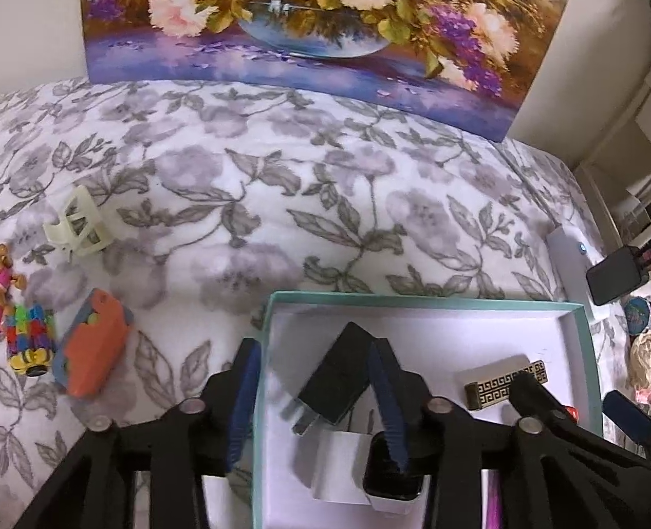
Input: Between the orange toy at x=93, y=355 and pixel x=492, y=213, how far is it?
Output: 36.2cm
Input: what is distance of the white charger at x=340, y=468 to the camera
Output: 14.1cm
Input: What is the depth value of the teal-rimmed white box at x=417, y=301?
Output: 20.2cm
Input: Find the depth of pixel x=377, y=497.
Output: 12.5cm
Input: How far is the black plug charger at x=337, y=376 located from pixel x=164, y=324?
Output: 11.8cm
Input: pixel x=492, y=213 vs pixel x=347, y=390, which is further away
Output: pixel x=492, y=213
